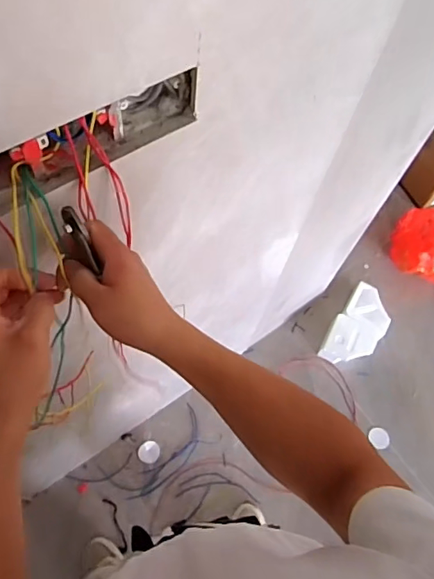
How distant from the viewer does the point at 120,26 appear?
33.6 cm

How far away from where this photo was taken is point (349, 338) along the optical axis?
1.675 metres

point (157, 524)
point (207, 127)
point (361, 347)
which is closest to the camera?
point (207, 127)

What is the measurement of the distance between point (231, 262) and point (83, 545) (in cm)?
98.4

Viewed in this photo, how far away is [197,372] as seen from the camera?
48.1 centimetres

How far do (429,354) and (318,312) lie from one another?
40.5 cm

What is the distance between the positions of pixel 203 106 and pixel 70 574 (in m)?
1.333

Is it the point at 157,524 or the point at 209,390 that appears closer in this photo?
the point at 209,390

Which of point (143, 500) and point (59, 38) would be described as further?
point (143, 500)

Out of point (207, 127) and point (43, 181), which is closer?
point (43, 181)

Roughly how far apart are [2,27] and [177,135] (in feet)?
0.720

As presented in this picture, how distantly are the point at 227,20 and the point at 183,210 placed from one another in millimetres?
265

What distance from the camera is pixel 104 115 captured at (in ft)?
1.479

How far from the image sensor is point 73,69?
1.150 feet

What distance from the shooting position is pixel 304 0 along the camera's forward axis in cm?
45.5

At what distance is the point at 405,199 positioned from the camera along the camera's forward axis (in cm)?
197.2

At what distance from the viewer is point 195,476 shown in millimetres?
1563

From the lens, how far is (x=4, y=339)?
0.393 m

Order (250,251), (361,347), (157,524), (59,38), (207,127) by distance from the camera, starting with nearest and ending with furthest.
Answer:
(59,38) < (207,127) < (250,251) < (157,524) < (361,347)

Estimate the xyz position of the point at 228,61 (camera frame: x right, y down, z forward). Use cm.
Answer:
(1.1, -21.4, 45.3)

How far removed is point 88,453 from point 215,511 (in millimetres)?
419

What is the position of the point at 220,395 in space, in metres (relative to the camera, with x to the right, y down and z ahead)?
(0.003, 0.102, 0.485)

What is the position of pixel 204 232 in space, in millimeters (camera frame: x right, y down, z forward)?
(-19, -86, 738)
